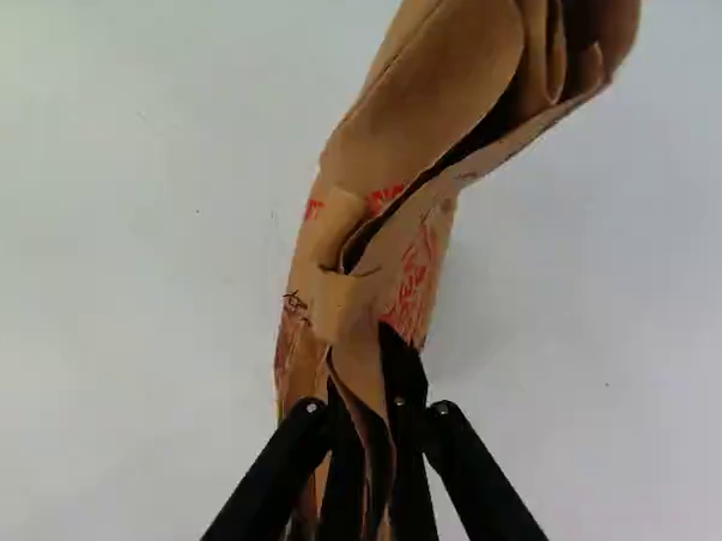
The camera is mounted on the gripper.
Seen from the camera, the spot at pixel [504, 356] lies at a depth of 47.9 centimetres.
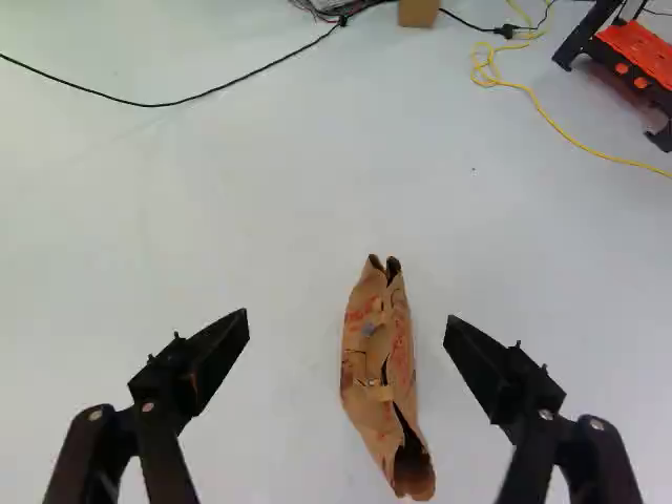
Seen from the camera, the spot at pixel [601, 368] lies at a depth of 70.9 centimetres.
